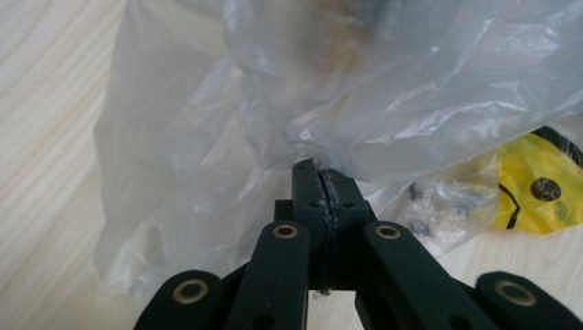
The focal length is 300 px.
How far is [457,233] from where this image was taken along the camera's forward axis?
13.9 cm

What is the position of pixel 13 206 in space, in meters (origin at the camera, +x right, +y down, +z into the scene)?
(-0.133, 0.020, 0.141)

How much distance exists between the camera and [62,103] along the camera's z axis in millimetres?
155

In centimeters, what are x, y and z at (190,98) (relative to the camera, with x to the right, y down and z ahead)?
(-5.5, -3.7, 16.3)

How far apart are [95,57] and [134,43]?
0.071ft

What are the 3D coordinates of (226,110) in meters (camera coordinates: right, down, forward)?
(-0.036, -0.030, 0.162)

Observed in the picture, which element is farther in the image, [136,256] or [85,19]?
[85,19]

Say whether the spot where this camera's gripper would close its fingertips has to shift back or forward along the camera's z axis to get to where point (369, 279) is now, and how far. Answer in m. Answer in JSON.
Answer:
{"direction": "back", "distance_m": 0.039}

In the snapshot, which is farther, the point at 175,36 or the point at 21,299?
the point at 175,36

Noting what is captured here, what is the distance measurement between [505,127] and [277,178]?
113 millimetres

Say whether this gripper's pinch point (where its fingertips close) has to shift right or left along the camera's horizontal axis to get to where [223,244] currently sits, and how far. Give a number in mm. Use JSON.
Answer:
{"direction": "left", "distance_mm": 43}

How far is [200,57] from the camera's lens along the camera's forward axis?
167 millimetres

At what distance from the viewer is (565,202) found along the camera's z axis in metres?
0.14

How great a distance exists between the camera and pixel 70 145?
15.0 centimetres

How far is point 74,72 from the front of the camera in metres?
0.16

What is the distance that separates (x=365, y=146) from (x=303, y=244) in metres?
0.07

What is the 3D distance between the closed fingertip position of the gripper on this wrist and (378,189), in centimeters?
4.4

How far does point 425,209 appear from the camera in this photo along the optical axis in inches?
5.55

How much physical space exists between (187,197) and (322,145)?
0.07m

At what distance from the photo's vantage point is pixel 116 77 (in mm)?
160

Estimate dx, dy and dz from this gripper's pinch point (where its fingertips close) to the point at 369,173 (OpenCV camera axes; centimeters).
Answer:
(2.3, -0.4, 1.3)

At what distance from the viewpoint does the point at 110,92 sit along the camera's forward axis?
158 millimetres

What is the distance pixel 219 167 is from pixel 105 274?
0.235ft

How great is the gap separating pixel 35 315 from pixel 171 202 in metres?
0.07

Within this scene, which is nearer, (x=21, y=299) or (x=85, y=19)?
(x=21, y=299)
